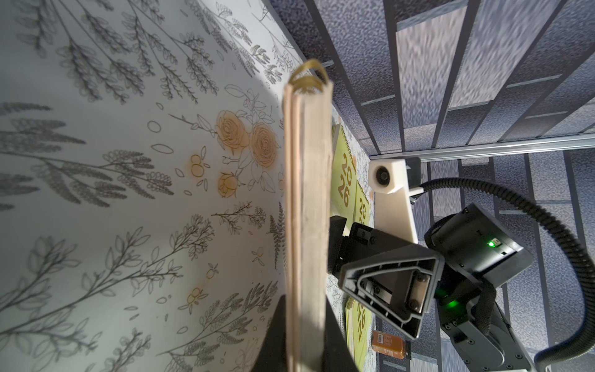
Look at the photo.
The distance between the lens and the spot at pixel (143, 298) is 10.4 centimetres.
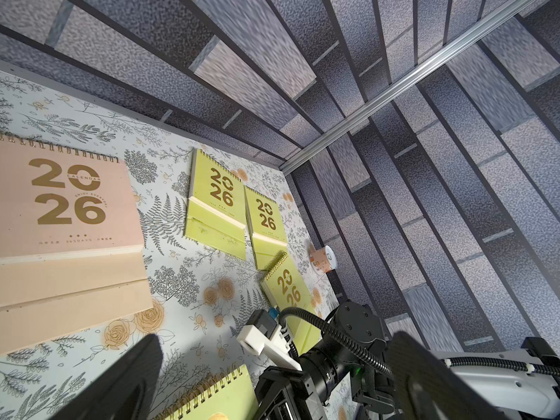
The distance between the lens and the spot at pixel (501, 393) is 32.0 centimetres.
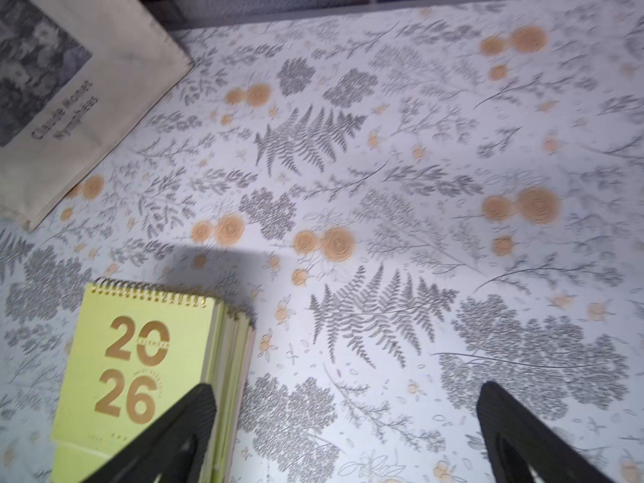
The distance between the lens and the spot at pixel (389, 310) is 28.5 centimetres.
